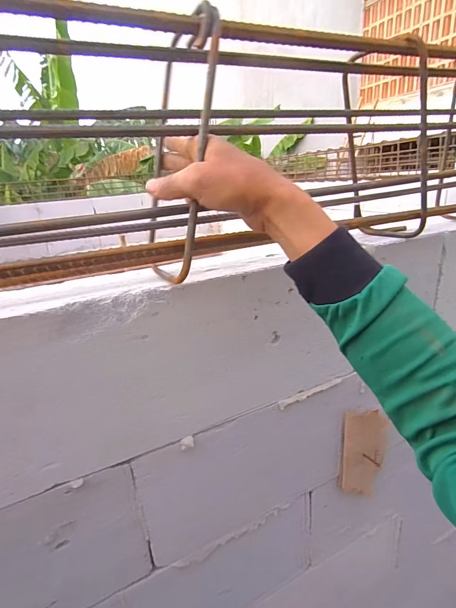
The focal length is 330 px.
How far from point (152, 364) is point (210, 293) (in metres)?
0.102

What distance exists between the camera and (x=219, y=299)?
14.91 inches

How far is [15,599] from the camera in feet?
1.263

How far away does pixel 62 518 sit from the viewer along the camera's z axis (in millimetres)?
377

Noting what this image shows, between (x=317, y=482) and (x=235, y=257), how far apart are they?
0.412 meters

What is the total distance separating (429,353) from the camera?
24.7cm

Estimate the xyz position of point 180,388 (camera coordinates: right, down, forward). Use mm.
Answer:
(-56, 99, 394)

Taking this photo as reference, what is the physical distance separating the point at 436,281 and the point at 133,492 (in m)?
0.550

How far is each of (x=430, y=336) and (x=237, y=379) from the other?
0.238 metres

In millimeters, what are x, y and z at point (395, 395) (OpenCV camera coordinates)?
(142, 78, 282)

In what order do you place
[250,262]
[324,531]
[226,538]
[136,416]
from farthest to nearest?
[324,531], [226,538], [250,262], [136,416]

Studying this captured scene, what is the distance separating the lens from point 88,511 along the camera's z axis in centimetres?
38.9

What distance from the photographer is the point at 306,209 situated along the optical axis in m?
0.266

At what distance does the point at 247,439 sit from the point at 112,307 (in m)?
0.266

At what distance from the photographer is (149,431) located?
396 millimetres

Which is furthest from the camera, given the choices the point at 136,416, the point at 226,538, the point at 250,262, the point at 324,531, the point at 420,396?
the point at 324,531

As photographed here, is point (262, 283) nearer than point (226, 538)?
Yes

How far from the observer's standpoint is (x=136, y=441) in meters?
0.393

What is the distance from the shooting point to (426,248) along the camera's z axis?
0.509m

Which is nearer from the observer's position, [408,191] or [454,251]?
[408,191]

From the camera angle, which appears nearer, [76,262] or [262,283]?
[76,262]

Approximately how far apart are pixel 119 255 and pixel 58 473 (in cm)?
24.7

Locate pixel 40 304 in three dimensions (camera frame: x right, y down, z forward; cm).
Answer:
(-18.1, 0.0, 32.2)
